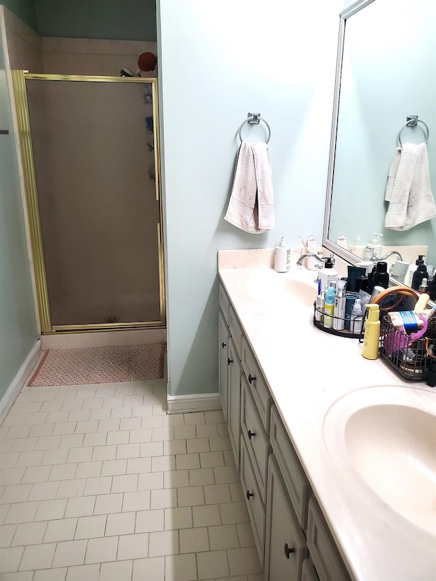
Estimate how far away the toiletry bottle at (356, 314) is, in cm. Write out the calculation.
Edge pixels: (358, 297), (355, 334)
Physical size ≈ 11.6 cm
Size in the image = √((358 - 355)² + (334 - 297)²) = 37 px
Focal length ≈ 450 px
Depth = focal length × physical size / size in the image = 450 × 11.6 / 37 = 141.1 cm
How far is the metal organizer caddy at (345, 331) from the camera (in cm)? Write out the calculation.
Edge pixels: (313, 315), (362, 329)
Physical size ≈ 16.4 cm
Size in the image = √((362 - 313)² + (329 - 315)²) = 51 px
Depth = focal length × physical size / size in the image = 450 × 16.4 / 51 = 144.7 cm
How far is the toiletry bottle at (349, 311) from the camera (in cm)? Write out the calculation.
Edge pixels: (351, 293), (347, 330)
Physical size ≈ 11.8 cm
Size in the image = √((351 - 347)² + (330 - 293)²) = 37 px
Depth = focal length × physical size / size in the image = 450 × 11.8 / 37 = 143.5 cm
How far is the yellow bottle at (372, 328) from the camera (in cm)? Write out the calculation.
Edge pixels: (373, 303), (369, 360)
Physical size ≈ 16.1 cm
Size in the image = √((373 - 369)² + (360 - 303)²) = 57 px
Depth = focal length × physical size / size in the image = 450 × 16.1 / 57 = 127.1 cm
